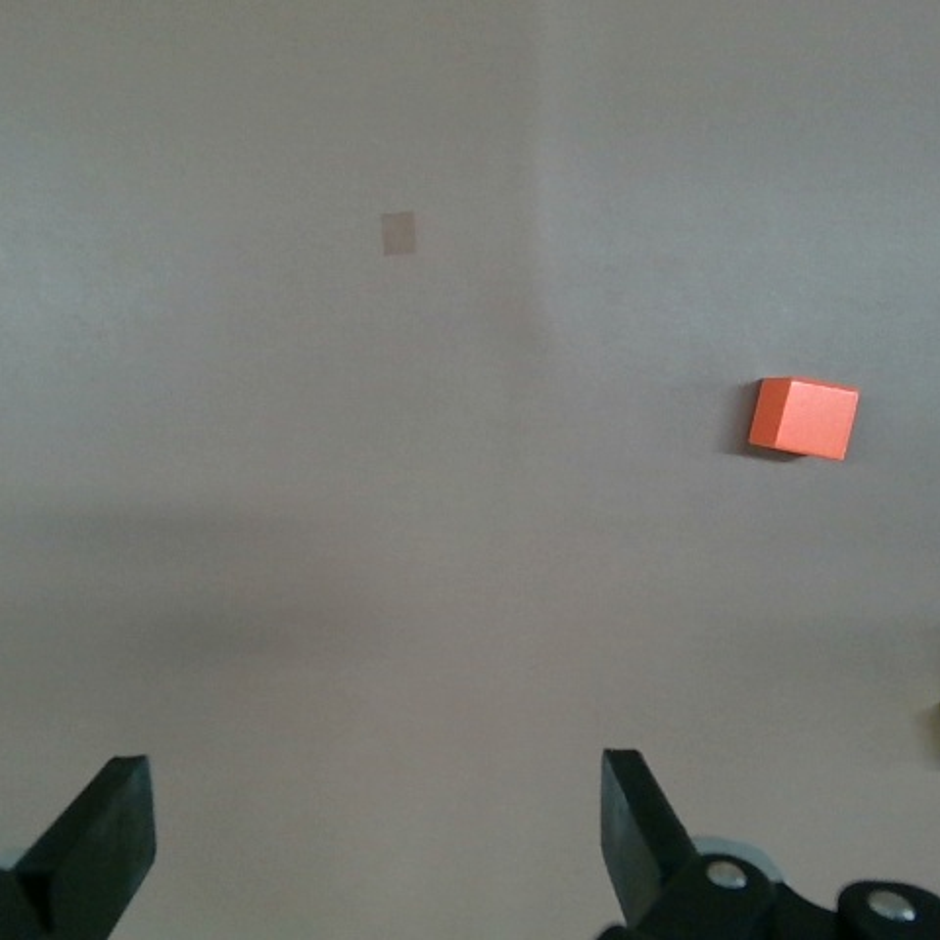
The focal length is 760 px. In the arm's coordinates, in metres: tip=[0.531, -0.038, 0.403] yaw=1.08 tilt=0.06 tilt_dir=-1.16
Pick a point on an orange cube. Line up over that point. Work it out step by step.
Orange cube: at (803, 416)
Going straight down, the gripper lands at: (436, 488)
Error right in the picture ≈ 0.250 m
Error up in the picture ≈ 0.052 m
Picture right, in the arm's axes = (cos(yaw), sin(yaw)) = (cos(1.08), sin(1.08)) = (0.471, 0.882)
Picture up, in the arm's axes = (-sin(yaw), cos(yaw)) = (-0.882, 0.471)
Move = error right × picture right + error up × picture up = 0.250 × (0.471, 0.882) + 0.052 × (-0.882, 0.471) = (0.072, 0.245) m
Target = tip + move = (0.531, -0.038) + (0.072, 0.245) = (0.603, 0.207) m
Distance to move = √(0.072² + 0.245²) = 0.255 m
Lined up before the move (within 0.02 m)? 0.255 ≥ 0.02, so no
